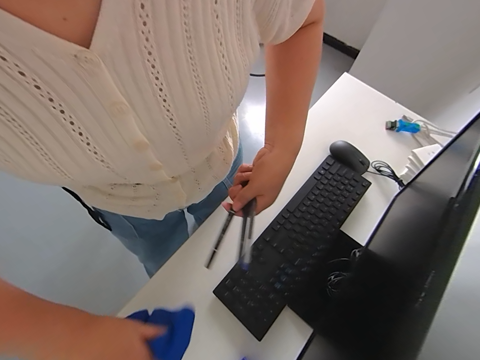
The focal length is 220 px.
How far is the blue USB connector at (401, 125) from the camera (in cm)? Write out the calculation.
Endpoints: (385, 124), (420, 127)
Real size ≈ 10.4 cm
Size in pixels = √((420 − 385)² + (127 − 124)²) = 35 px
Depth = focal length × real size / size in pixels = 220 × 10.4 / 35 = 65.4 cm
